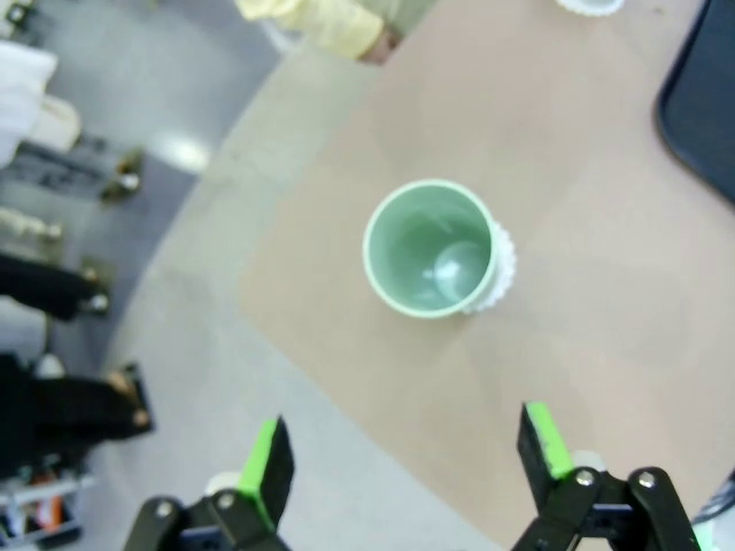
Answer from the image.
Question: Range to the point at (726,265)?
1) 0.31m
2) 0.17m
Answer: 1

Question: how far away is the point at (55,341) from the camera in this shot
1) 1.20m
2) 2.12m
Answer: 2

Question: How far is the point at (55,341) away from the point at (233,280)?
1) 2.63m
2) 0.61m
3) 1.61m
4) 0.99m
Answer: 3

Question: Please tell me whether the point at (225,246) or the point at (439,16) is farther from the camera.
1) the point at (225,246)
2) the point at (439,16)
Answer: 1

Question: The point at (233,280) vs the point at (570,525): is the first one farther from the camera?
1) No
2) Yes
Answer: 2

